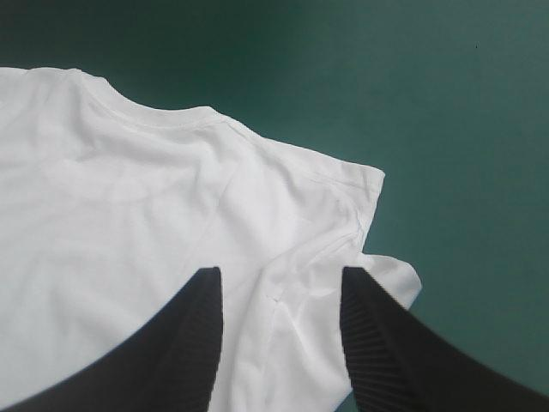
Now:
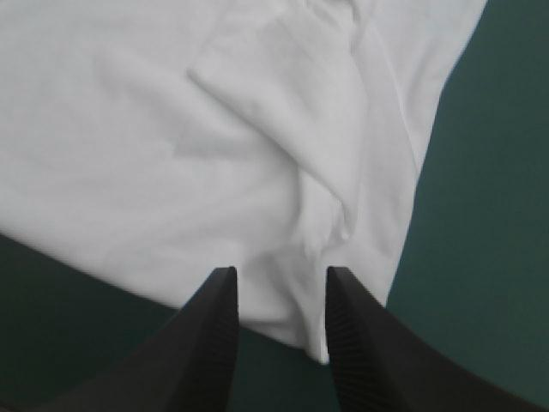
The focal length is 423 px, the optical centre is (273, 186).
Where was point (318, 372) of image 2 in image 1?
out of view
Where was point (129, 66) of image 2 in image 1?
[83, 307]
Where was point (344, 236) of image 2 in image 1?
out of view
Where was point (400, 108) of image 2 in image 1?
[305, 340]
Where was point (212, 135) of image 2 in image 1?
hidden
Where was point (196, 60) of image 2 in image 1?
[140, 301]
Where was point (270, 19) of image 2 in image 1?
[203, 264]
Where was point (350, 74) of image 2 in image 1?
[265, 311]
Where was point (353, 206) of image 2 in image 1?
out of view
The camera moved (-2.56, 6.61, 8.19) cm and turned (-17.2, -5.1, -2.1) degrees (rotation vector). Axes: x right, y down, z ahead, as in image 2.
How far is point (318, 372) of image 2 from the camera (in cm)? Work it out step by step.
Same point in image 1: out of view, so can't triangulate
Depth by eye ≈ 23.7 cm
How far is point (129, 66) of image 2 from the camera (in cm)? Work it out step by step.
Same point in image 1: (83, 307)
Lens distortion: small
With the camera's turn undone = (83, 307) rotated by (17.2, 5.1, 2.1) degrees = (131, 169)
Disparity in y = 169 - 66 = 103 px
Pixels from centre = 169 - 186 = -17 px
Depth = (focal length × move down - pixels from centre × move ahead) / disparity = (423 × 6.61 - (-17) × 8.19) / 103 = (2796.03 - (-139.23)) / 103 = 2935.26 / 103 = 28.5 cm
